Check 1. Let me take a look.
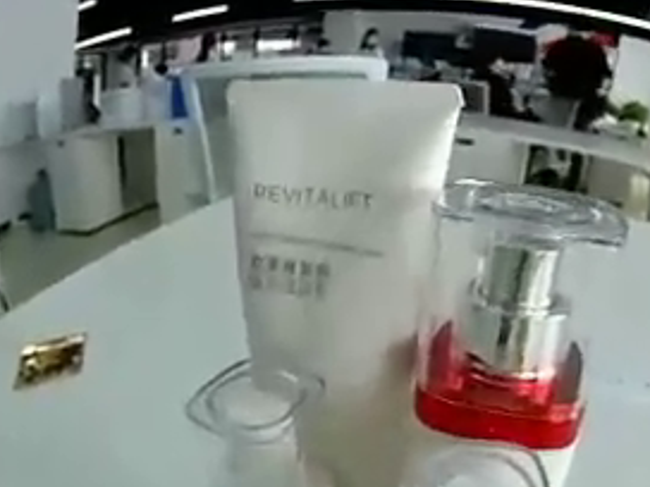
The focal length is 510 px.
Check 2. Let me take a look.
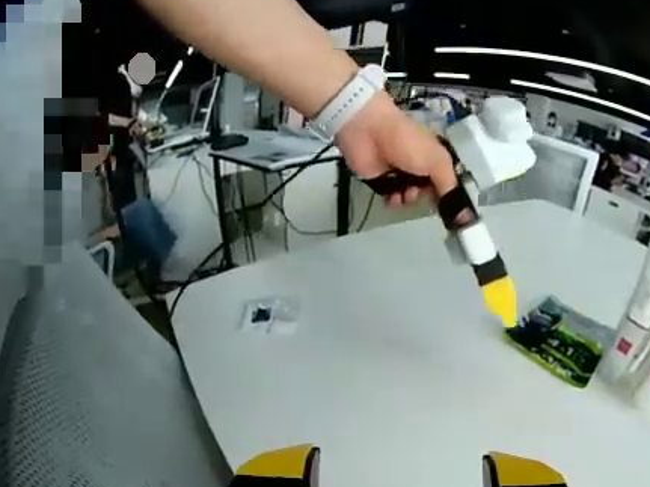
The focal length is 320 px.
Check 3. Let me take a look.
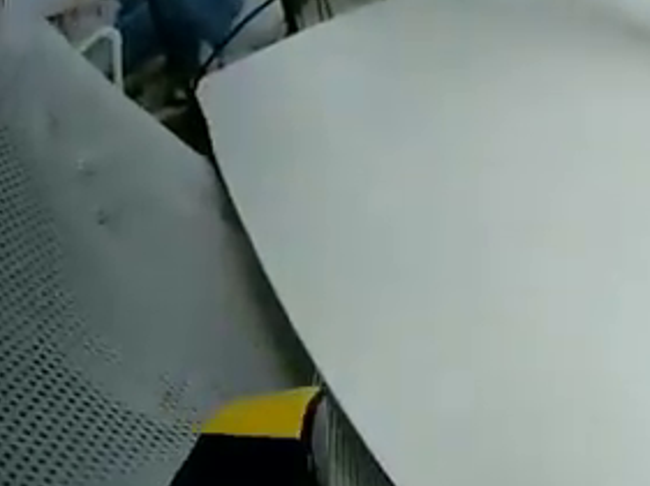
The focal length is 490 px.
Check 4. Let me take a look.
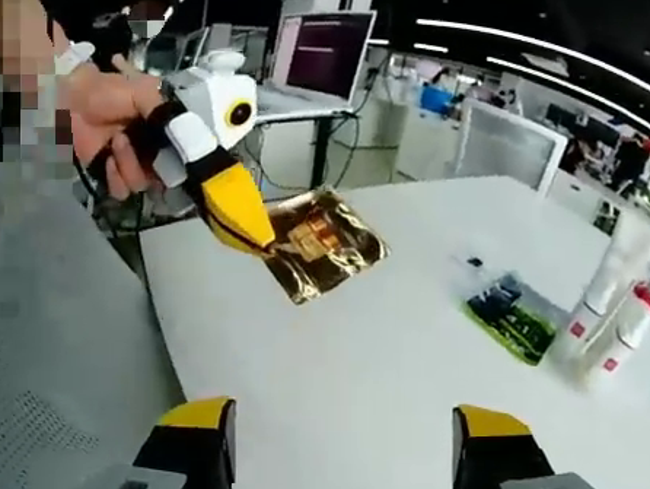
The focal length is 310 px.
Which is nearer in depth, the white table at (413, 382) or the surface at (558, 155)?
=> The white table at (413, 382)
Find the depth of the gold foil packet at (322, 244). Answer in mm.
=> 166 mm
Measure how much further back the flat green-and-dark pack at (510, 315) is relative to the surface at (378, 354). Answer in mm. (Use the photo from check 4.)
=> 54 mm
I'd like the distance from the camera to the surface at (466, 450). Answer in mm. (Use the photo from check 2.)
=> 181 mm
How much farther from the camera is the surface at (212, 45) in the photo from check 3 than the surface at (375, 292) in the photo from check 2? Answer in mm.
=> 1210 mm
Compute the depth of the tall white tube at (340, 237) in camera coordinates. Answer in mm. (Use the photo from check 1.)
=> 113 mm
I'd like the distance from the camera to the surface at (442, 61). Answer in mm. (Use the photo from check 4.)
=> 4580 mm
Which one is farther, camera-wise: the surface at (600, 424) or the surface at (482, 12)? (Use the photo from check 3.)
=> The surface at (482, 12)
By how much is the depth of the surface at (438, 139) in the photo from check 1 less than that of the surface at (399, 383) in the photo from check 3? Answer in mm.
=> 91 mm
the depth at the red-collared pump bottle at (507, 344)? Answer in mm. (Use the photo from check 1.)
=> 94 mm
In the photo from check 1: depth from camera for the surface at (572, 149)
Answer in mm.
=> 2078 mm
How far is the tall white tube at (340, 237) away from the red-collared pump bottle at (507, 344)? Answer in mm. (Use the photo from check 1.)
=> 43 mm
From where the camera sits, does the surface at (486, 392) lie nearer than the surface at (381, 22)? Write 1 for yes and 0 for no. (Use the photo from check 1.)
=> 1
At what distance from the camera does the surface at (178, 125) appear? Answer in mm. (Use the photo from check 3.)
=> 1730 mm
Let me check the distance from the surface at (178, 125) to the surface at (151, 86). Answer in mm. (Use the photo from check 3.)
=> 182 mm
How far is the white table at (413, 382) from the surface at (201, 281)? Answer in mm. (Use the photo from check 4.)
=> 235 mm
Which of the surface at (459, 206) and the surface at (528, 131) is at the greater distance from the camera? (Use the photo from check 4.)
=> The surface at (528, 131)
